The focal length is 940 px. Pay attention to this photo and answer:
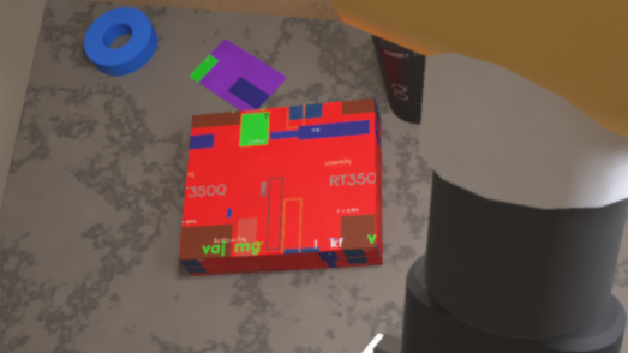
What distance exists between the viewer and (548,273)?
28.0cm

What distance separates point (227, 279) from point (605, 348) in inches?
21.66

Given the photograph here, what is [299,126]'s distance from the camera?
2.736ft

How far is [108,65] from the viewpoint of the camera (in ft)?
3.07

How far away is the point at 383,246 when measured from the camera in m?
0.81

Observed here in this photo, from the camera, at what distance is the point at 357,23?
0.28 m

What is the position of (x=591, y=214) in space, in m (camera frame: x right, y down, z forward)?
(0.081, 0.011, 0.273)

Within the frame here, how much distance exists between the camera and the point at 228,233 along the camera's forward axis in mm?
798

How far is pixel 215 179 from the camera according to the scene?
0.83m

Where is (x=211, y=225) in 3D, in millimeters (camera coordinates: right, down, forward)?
(-88, 42, 806)

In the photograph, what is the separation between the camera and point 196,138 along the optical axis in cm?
85.1

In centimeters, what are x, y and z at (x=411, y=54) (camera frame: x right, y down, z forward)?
(7.8, -9.8, 75.9)

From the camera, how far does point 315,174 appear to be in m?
0.81
